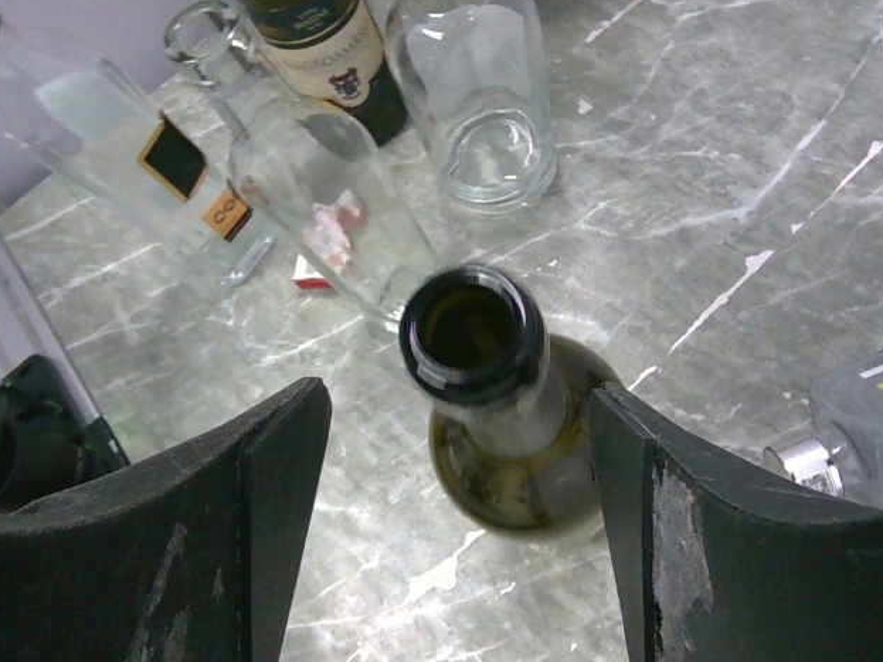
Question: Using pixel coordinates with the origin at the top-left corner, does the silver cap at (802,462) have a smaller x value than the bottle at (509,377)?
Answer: no

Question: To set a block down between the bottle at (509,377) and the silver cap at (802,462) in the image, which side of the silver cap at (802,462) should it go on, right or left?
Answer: left

